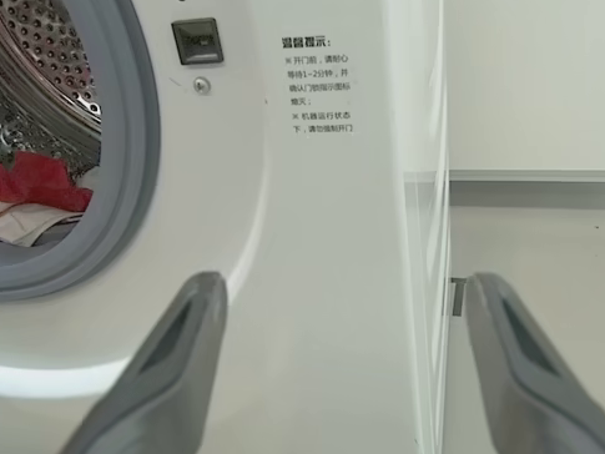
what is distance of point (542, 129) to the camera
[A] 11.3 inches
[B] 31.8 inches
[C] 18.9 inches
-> B
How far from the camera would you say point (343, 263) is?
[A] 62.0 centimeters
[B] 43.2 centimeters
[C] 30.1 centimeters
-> C
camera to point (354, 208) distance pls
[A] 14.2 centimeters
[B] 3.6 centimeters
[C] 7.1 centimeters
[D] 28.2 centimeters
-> D
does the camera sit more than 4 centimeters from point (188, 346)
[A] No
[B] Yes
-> B
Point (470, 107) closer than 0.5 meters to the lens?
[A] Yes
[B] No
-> B
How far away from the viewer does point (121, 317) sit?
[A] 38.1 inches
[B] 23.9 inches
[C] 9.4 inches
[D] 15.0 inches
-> D
